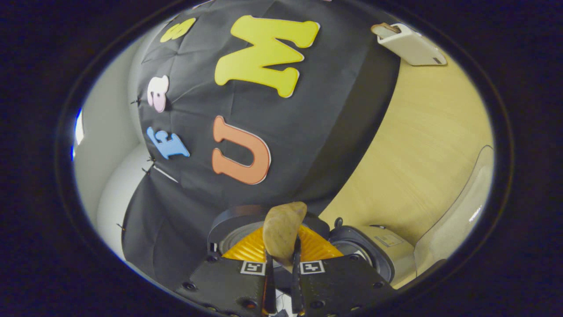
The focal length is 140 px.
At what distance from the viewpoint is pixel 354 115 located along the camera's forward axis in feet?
1.40

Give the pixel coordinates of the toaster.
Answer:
(411,44)

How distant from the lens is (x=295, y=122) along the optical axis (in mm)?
469

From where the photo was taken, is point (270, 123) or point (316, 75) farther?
point (270, 123)

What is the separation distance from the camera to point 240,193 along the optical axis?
72.7 centimetres

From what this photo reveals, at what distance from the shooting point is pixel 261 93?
0.41 m

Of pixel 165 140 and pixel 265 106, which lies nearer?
pixel 265 106

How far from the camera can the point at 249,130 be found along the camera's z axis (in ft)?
1.69

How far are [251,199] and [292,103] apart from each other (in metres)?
0.55

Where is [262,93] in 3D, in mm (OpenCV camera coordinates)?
(-58, -294, 416)

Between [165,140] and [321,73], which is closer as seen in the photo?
[321,73]

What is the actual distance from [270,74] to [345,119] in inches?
12.03

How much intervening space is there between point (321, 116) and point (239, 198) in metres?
0.60

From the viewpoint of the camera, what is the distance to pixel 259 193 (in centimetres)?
70.0

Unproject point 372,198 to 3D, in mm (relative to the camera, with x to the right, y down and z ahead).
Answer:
(304, 100, 399)

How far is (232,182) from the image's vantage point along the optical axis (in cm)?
71.1

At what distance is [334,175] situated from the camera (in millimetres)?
616

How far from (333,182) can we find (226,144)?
51.2 cm

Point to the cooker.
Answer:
[378, 251]
